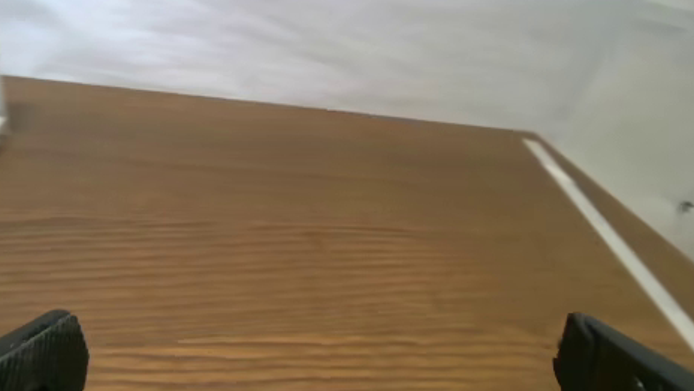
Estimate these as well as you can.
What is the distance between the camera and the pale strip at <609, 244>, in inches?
21.3 in.
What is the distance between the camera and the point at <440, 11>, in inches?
25.0 in.
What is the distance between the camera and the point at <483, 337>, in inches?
14.6 in.
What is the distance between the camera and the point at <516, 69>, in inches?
28.1 in.
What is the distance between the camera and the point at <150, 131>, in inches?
19.8 in.
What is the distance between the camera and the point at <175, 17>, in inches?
21.6 in.
